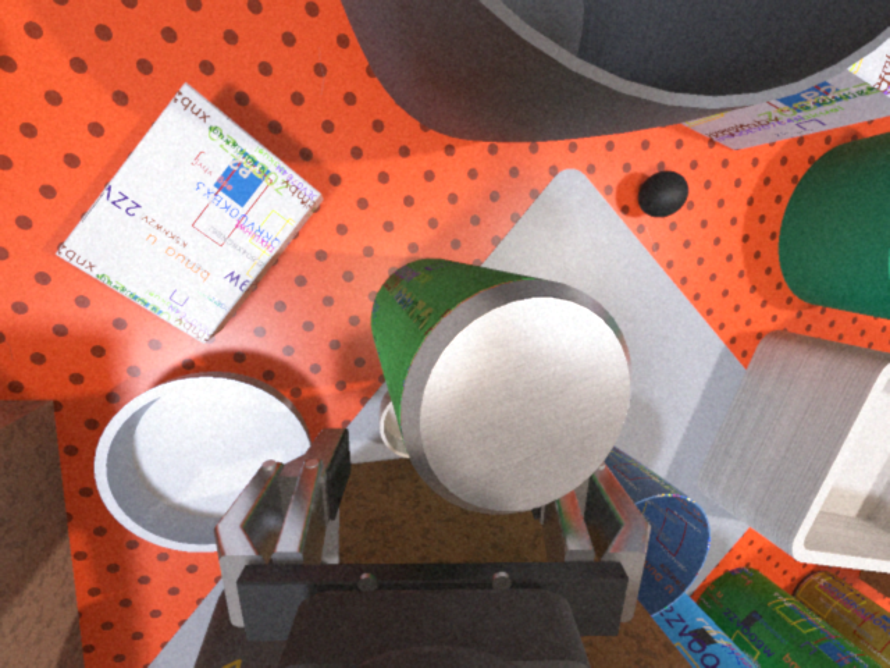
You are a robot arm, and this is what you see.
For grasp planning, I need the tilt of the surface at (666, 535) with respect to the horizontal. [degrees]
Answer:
88 deg
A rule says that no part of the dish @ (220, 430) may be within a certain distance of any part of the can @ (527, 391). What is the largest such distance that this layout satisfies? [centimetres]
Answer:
4.9 cm
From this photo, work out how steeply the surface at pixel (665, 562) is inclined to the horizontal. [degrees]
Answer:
89 deg
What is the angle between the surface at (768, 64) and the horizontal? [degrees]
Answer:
83 deg
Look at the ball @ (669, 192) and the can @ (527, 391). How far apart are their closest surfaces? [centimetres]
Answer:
10.1 cm
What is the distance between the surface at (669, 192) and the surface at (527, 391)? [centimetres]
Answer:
17.2 cm
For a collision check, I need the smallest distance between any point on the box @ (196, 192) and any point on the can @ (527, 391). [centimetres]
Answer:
4.6 cm
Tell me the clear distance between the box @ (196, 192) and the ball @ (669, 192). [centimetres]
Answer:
17.1 cm
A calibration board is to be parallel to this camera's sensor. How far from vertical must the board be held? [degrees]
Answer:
70 deg
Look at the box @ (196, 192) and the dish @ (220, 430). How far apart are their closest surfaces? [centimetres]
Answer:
1.7 cm
